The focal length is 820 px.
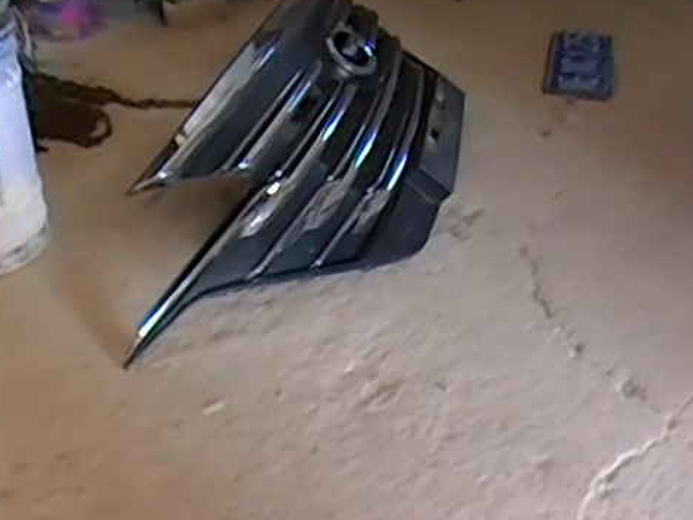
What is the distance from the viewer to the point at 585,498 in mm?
879

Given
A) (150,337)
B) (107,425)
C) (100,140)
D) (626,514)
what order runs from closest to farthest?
(626,514)
(107,425)
(150,337)
(100,140)

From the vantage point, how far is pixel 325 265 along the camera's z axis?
122.0 cm

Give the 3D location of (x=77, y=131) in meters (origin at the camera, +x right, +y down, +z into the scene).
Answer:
(-0.545, -0.259, 1.668)

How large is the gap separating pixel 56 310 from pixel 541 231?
951mm

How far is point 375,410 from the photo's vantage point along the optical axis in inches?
39.26

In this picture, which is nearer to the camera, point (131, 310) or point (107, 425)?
point (107, 425)

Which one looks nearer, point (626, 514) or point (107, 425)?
point (626, 514)

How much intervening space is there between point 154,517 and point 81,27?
150.5 centimetres

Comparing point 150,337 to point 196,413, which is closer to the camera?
point 196,413

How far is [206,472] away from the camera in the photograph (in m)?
0.903

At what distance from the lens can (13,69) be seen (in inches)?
44.91

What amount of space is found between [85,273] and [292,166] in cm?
47.1

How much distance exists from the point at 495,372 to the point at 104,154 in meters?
0.928

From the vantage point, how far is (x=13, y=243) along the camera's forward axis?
122.9 centimetres

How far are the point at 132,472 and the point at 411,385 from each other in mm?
362

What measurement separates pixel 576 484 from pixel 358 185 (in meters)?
0.640

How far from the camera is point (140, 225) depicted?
1.298 meters

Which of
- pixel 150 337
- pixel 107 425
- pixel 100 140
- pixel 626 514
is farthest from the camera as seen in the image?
pixel 100 140

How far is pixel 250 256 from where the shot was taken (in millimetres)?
1146

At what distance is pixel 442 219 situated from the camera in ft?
4.558

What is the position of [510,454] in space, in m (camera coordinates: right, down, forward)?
(0.189, 0.225, 0.936)

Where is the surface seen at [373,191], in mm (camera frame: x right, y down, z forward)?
(46, -113, 1375)
